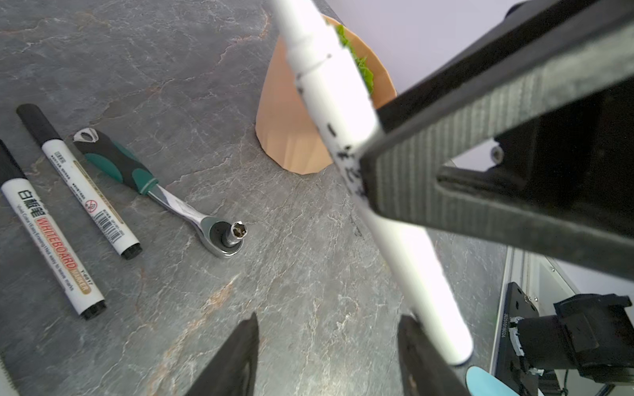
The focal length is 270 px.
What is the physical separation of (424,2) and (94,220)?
0.648m

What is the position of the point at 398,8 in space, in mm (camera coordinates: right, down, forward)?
(180, -390, 562)

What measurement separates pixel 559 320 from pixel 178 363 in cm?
44.3

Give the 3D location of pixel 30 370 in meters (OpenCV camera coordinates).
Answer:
(-0.167, 0.094, 0.164)

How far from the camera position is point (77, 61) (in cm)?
24.9

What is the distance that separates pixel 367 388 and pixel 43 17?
45.3 cm

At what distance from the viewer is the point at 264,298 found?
24.9cm

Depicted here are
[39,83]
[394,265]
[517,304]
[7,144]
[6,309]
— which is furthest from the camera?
[517,304]

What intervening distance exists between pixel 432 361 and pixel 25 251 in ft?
0.819

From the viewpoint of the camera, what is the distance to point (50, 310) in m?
0.178

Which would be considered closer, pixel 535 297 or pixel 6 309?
pixel 6 309

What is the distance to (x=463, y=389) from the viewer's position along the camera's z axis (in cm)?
7.2

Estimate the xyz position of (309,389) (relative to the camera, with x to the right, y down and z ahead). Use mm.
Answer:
(-6, 153, 238)

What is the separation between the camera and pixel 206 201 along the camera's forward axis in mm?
258

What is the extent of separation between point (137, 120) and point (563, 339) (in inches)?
21.45

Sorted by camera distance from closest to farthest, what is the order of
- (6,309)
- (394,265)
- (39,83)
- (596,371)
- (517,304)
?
(394,265), (6,309), (39,83), (596,371), (517,304)

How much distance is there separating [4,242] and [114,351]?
9.8 centimetres

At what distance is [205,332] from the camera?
21.6cm

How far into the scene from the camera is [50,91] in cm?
22.7

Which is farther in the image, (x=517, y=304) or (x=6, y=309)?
(x=517, y=304)

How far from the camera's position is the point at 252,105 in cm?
34.0

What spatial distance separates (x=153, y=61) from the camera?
0.954 ft

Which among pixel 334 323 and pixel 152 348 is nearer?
pixel 152 348
